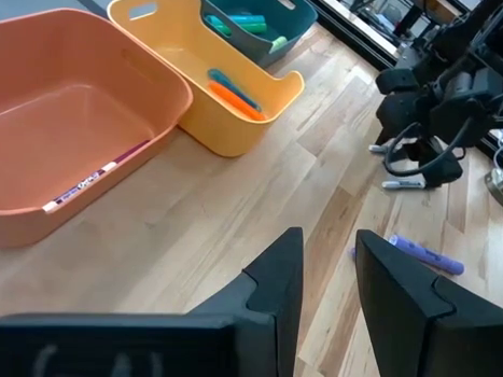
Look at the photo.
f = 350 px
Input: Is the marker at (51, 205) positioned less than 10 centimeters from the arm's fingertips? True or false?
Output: false
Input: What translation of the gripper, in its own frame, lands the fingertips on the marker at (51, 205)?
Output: left: 18.5 centimeters / down: 3.8 centimeters / forward: 12.2 centimeters
